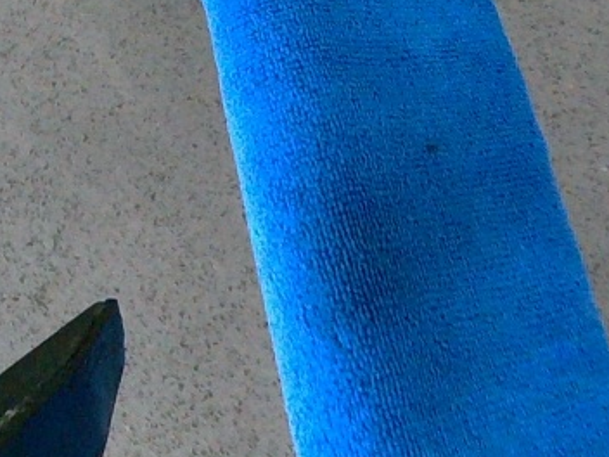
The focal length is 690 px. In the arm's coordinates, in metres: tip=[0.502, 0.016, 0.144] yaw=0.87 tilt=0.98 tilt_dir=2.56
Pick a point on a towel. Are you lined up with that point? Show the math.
Towel: at (466, 442)
Where the gripper would land if lowered straight down: (414, 409)
Gap right in the picture ≈ 0.013 m
Gap up in the picture ≈ -0.007 m
Picture right, in the arm's axes = (cos(yaw), sin(yaw)) = (cos(0.87), sin(0.87)) = (0.645, 0.764)
Picture up, in the arm's axes = (-sin(yaw), cos(yaw)) = (-0.764, 0.645)
Move = gap right × picture right + gap up × picture up = 0.013 × (0.645, 0.764) + (-0.007) × (-0.764, 0.645) = (0.014, 0.005) m
Target = tip + move = (0.502, 0.016) + (0.014, 0.005) = (0.516, 0.021) m
Distance to move = √(0.014² + 0.005²) = 0.015 m
Lined up (within 0.02 m)? 0.015 < 0.02, so yes
